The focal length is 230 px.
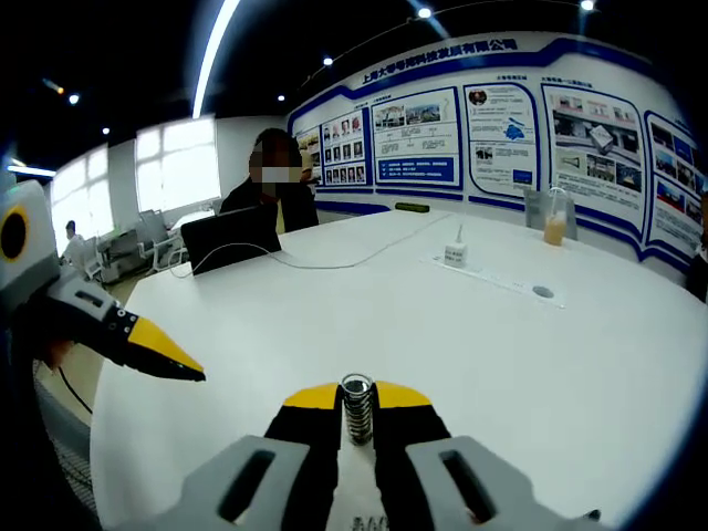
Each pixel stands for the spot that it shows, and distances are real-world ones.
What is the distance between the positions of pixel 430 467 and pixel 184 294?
459 mm

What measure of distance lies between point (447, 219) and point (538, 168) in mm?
1403

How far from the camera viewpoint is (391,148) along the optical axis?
2.42m

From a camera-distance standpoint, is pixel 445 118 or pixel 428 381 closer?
pixel 428 381

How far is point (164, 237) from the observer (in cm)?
173.4

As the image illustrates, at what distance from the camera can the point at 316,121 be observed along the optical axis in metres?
3.23

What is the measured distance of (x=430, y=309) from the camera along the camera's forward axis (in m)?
0.28

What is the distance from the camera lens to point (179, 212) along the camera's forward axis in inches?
126.89

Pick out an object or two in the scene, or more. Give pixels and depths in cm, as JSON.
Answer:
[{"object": "small upright metal spring", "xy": [356, 412], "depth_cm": 10.9}, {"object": "laptop", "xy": [233, 239], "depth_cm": 47.5}]

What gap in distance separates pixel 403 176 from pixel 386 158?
13.03 inches

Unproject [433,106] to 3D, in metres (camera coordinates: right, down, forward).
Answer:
(0.755, -1.683, 1.809)

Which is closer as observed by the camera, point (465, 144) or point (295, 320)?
point (295, 320)

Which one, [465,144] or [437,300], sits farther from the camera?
[465,144]

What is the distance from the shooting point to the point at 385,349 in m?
0.22

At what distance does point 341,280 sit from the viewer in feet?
1.22

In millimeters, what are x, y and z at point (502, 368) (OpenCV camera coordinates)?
(134, 88, 172)

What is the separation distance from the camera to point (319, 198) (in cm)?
390.3

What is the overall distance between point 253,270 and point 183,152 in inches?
175.78
